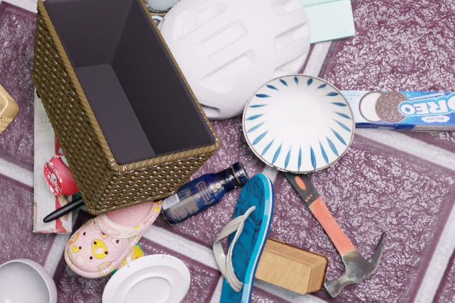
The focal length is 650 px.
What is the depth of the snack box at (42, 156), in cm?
118.8
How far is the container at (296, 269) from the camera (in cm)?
107.4
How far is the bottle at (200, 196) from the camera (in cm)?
113.2
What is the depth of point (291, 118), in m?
1.03
